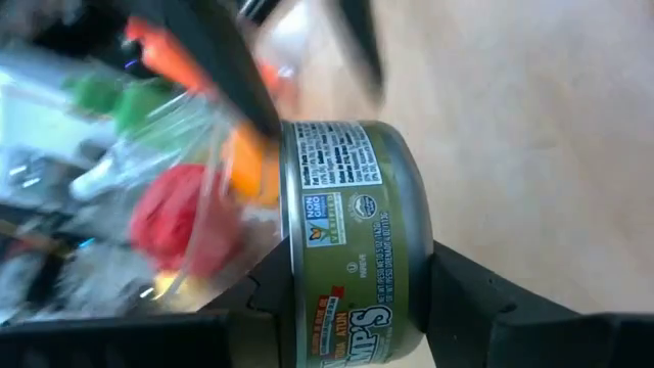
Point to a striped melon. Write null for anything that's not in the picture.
null
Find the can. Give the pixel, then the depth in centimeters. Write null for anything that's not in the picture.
(347, 234), 8 centimeters
